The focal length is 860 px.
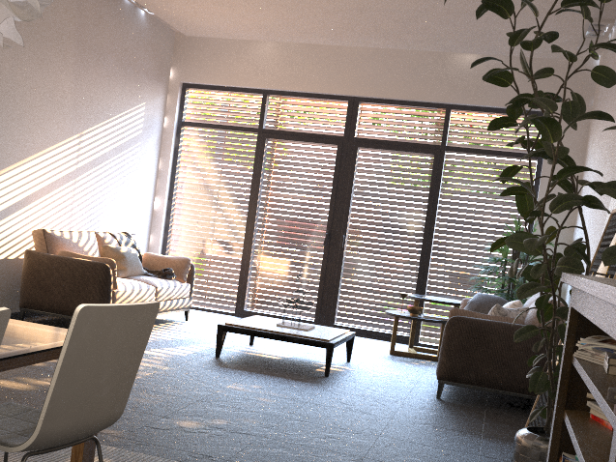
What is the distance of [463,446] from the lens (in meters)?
5.38

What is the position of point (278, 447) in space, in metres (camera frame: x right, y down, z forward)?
(-0.16, 1.20, 4.70)

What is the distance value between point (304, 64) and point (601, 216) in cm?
465

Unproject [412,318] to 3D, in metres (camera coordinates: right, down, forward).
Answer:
(1.10, 0.93, 9.13)

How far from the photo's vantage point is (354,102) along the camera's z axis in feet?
34.9

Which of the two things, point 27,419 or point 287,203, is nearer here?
point 27,419

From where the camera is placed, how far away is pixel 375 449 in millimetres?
4951

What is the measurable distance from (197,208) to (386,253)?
8.28 ft

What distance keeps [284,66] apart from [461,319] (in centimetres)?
497

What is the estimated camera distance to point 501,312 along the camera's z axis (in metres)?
7.07

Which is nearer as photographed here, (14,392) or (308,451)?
(308,451)

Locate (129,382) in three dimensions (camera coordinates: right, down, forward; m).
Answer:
(-0.58, 0.49, 2.75)

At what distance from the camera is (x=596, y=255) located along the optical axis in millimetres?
5844

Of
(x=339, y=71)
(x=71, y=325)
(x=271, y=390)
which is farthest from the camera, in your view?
(x=339, y=71)

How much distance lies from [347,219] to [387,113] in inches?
54.4

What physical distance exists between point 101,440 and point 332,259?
257 inches

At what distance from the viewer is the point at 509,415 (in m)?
6.66

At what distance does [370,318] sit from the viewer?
10.6m

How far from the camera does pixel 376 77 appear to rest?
10.5m

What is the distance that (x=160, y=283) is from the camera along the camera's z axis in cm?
893

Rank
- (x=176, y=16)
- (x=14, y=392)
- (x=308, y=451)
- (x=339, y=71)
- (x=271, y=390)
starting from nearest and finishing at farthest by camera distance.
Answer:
1. (x=308, y=451)
2. (x=14, y=392)
3. (x=271, y=390)
4. (x=176, y=16)
5. (x=339, y=71)

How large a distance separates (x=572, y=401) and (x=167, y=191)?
814 centimetres
